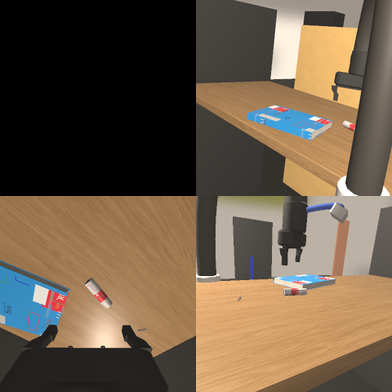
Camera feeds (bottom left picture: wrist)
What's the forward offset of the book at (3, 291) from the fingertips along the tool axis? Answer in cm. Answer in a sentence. In the gripper's forward direction, the gap from the tips to the book at (3, 291) measures 7.5 cm.
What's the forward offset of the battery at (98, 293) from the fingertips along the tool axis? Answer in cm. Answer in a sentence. In the gripper's forward direction, the gap from the tips to the battery at (98, 293) measures 7.0 cm.
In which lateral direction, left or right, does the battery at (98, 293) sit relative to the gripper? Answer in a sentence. Compared with the jaws, the battery at (98, 293) is off to the right.
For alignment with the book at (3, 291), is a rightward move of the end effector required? no
